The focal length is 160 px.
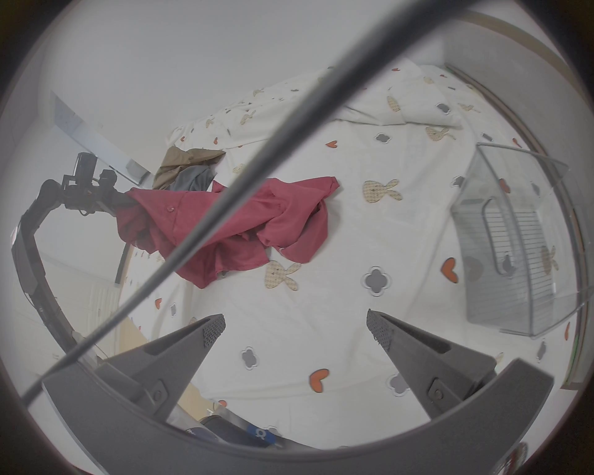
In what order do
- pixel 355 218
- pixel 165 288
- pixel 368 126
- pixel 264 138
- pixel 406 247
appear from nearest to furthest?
pixel 406 247 → pixel 355 218 → pixel 368 126 → pixel 165 288 → pixel 264 138

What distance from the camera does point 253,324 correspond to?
29.6 cm

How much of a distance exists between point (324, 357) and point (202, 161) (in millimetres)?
794

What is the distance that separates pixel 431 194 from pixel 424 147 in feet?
0.48

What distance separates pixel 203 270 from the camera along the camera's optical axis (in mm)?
357

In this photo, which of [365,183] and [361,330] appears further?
[365,183]

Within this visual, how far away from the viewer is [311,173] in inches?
15.40

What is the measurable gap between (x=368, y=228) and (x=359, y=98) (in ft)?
1.32

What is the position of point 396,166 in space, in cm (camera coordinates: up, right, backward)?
(15.9, 22.3, -30.6)

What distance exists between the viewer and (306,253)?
297mm

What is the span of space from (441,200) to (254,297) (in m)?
0.42

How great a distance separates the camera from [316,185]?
336 mm

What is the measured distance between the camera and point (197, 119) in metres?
0.94

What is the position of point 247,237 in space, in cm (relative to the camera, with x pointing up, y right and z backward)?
(0.1, -10.4, -33.0)

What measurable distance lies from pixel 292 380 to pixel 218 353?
0.619ft

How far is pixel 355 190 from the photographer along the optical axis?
1.063 ft

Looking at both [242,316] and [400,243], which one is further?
[242,316]

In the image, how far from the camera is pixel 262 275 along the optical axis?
332 mm

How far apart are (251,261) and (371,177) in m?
0.32

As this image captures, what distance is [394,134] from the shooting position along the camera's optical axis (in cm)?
34.0

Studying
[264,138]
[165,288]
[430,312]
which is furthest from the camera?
[264,138]

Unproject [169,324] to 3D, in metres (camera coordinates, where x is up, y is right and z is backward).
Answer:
(-0.277, -0.408, -0.391)

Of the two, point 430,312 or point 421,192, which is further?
point 421,192
